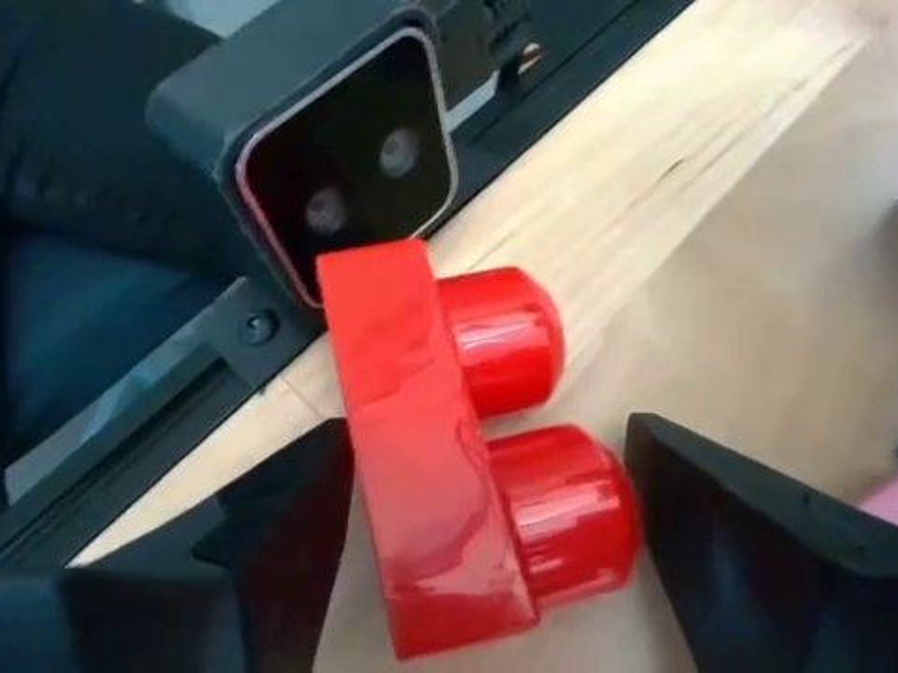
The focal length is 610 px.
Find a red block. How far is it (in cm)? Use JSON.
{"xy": [504, 522], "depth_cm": 8.5}
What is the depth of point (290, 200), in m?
0.100
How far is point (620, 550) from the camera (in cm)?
9.0
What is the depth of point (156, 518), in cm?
11.7
